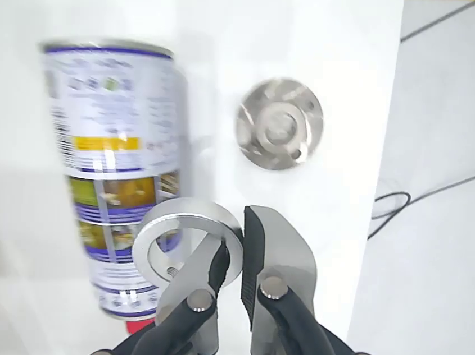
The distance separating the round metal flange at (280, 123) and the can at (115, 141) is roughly 9.5cm.
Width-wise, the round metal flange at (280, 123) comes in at 5.6cm.
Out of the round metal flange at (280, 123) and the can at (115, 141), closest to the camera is the can.
